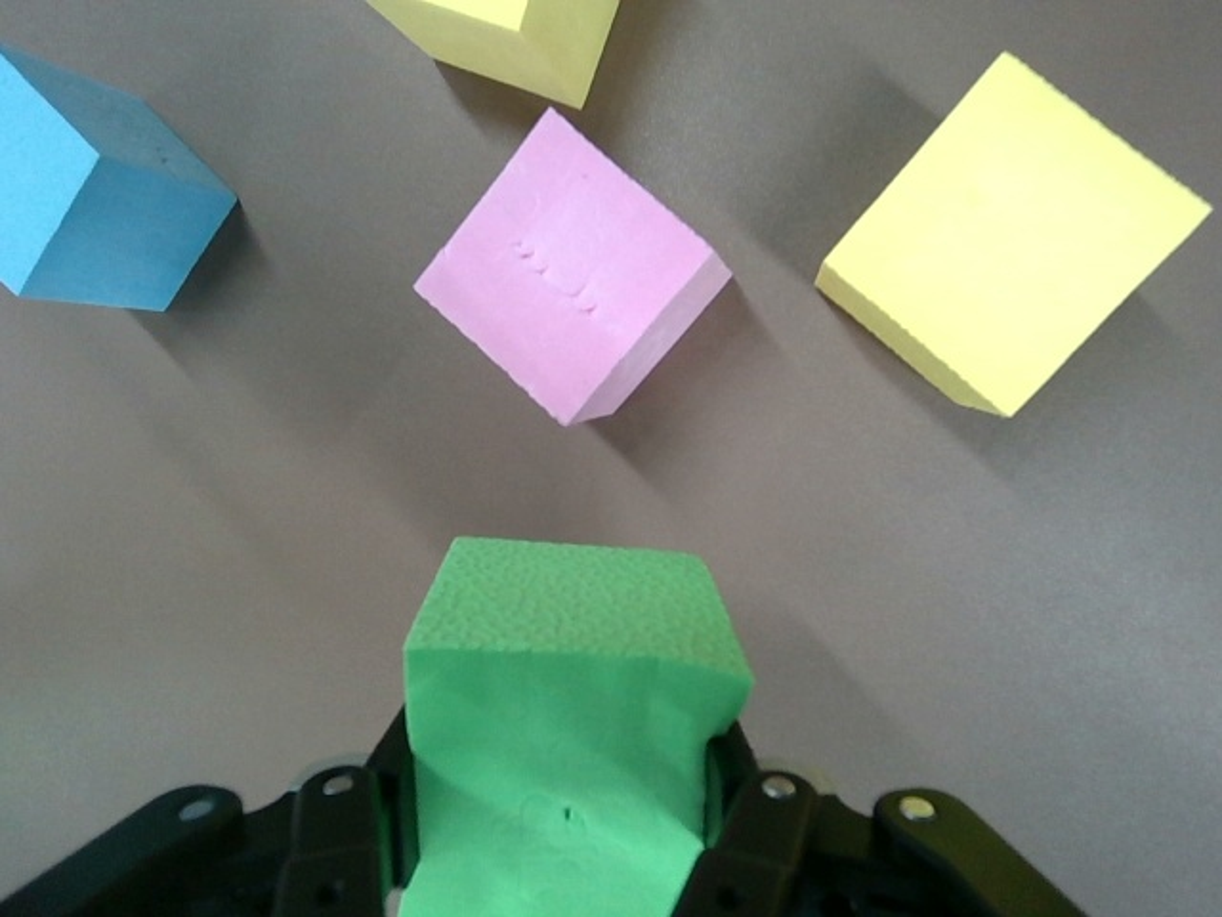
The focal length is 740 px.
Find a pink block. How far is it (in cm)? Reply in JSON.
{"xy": [569, 276], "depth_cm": 20.2}
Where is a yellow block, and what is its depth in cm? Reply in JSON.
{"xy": [1024, 220], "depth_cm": 17.5}
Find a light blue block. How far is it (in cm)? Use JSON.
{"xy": [111, 209], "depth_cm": 24.8}
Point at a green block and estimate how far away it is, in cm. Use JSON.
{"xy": [575, 673], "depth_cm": 12.6}
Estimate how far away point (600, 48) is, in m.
0.246
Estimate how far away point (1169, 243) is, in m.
0.169
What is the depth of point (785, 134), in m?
0.239
